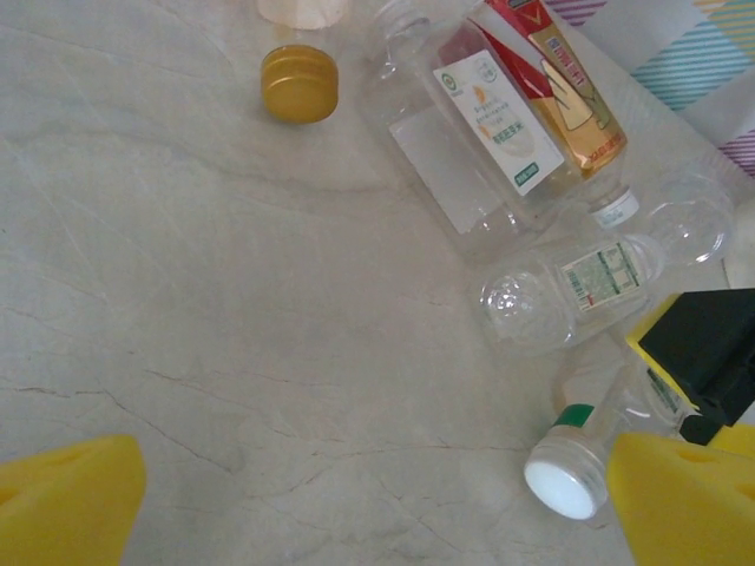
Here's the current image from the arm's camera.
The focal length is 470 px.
Question: Suppose the loose gold cap at (300, 83) got nudged directly toward the white-capped bottle at (566, 472). Would it move to the right or left in the image?
Answer: right

Question: Hauling the white-capped bottle at (566, 472) over to the loose gold cap at (300, 83), which side of the white-capped bottle at (566, 472) is the trailing side, left or right?
Answer: right

